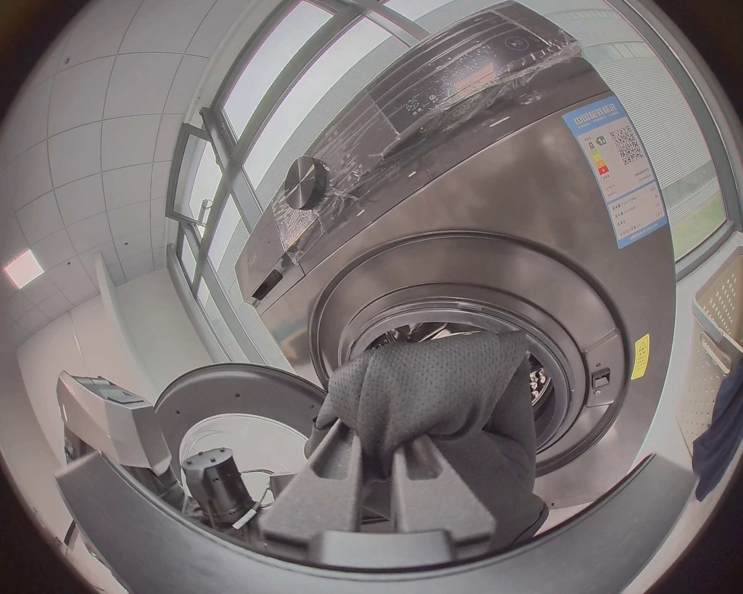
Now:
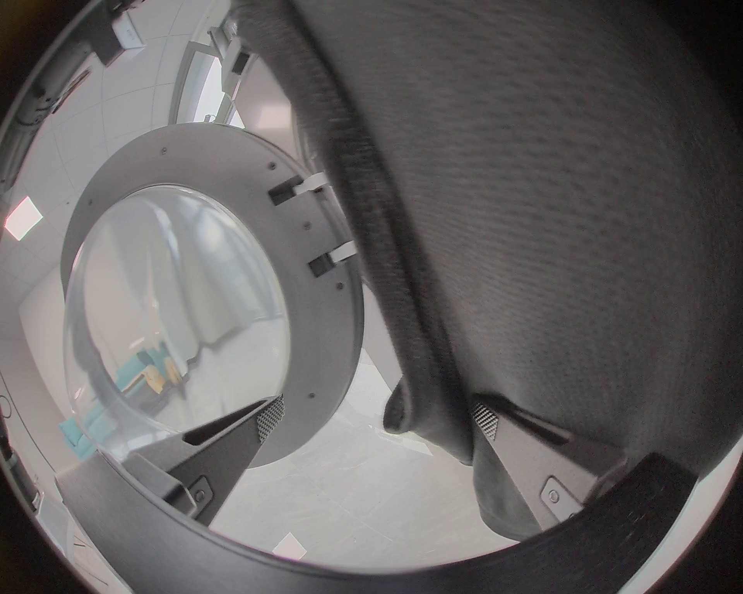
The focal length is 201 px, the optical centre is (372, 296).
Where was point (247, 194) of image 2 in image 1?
[301, 421]
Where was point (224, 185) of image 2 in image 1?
[286, 417]
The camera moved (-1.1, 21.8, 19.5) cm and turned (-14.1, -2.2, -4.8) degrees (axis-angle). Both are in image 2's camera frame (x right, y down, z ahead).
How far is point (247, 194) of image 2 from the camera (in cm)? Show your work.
In image 1: (301, 421)
Lens distortion: too large to triangulate
Depth ≈ 15.2 cm
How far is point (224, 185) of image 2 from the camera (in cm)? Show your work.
In image 1: (286, 417)
Lens distortion: too large to triangulate
Depth ≈ 14.4 cm
